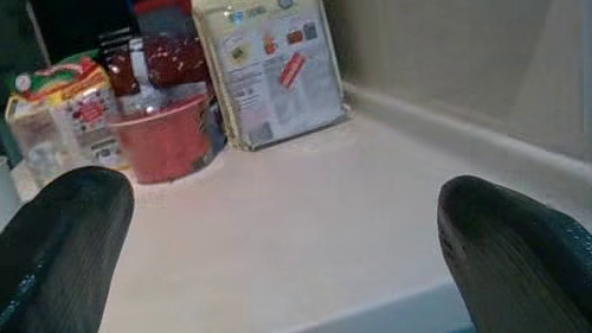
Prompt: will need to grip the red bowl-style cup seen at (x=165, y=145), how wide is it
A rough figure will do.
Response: Roughly 10cm.

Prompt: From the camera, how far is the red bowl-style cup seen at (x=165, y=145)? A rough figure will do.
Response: Roughly 55cm.

